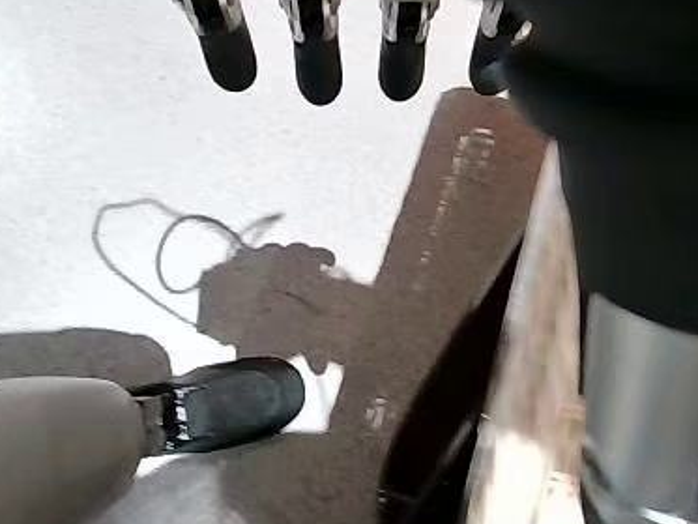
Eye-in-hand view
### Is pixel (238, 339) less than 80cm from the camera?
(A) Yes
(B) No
(A)

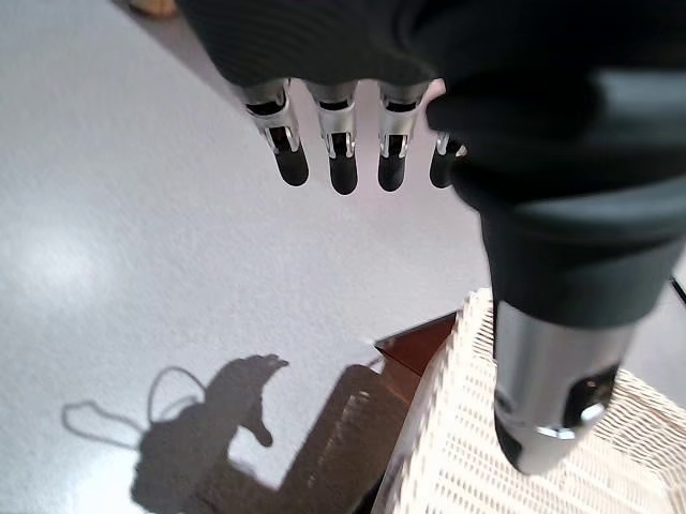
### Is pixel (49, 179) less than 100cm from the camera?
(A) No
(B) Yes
(B)

